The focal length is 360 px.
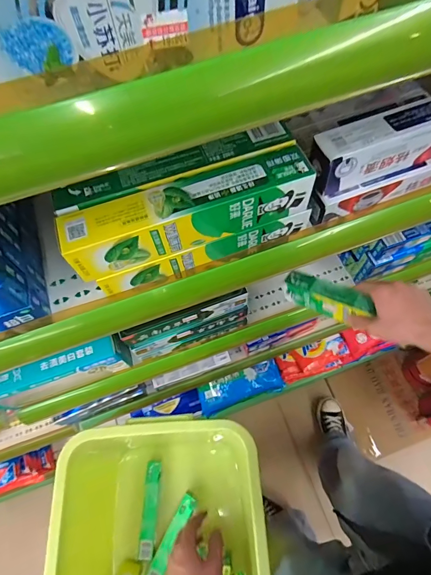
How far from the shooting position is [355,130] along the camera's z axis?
1.163 feet

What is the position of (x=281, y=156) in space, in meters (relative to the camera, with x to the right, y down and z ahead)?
(0.062, -0.123, 0.334)

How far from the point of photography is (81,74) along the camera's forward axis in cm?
17.7

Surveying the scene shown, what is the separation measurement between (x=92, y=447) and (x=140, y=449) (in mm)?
120

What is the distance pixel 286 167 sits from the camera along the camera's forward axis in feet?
1.074

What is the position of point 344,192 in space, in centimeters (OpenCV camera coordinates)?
(14.1, -10.3, 38.7)

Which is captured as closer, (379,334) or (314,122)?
(314,122)

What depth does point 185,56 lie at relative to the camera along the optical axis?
0.189m

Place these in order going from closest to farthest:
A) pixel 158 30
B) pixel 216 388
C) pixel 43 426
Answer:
pixel 158 30 < pixel 43 426 < pixel 216 388

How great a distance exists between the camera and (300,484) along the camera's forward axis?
127.4cm

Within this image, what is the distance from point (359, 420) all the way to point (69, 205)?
1406 millimetres

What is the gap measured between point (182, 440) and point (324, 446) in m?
0.632

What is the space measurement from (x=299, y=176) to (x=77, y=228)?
20.4 centimetres

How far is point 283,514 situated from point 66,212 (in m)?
1.170

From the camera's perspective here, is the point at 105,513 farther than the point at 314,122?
Yes

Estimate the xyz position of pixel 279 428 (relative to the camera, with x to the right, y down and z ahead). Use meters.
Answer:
(0.244, 0.535, 1.344)

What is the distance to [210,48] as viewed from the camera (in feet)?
0.622

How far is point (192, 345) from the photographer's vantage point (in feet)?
2.146

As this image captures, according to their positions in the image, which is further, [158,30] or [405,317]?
[405,317]

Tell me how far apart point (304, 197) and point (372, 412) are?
1.282m

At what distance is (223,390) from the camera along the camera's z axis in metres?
1.114

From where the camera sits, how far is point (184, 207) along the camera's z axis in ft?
1.036

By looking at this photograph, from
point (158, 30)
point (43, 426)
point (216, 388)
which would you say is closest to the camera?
point (158, 30)
